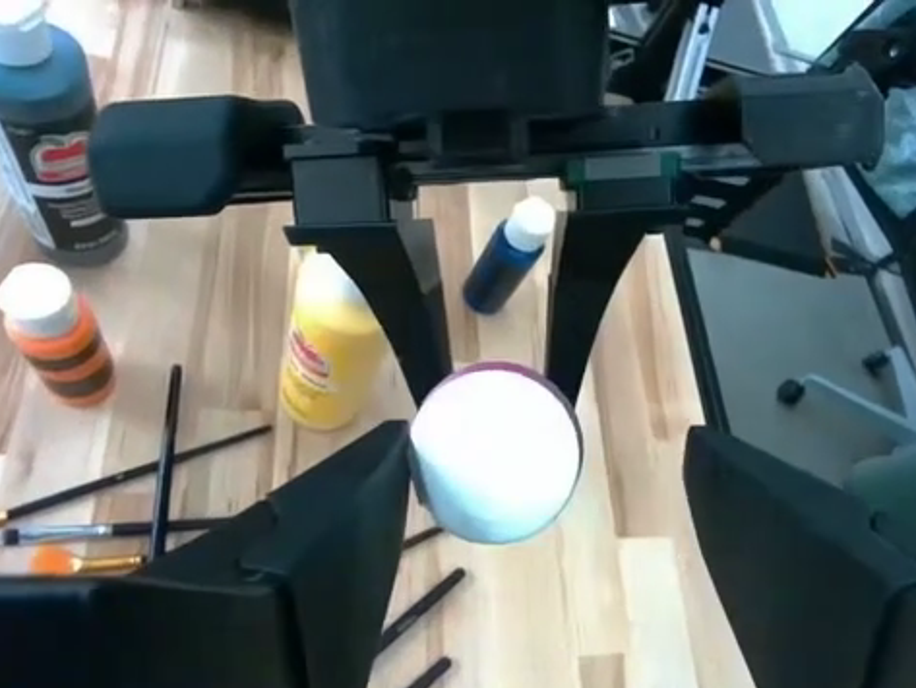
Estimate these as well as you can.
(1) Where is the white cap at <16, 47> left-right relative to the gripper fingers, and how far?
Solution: The lateral shift required before the jaws line up with the white cap at <16, 47> is 21.0 cm left.
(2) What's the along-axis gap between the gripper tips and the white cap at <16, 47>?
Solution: Projected onto the approach axis, the distance from the fingertips to the white cap at <16, 47> comes to 18.8 cm.
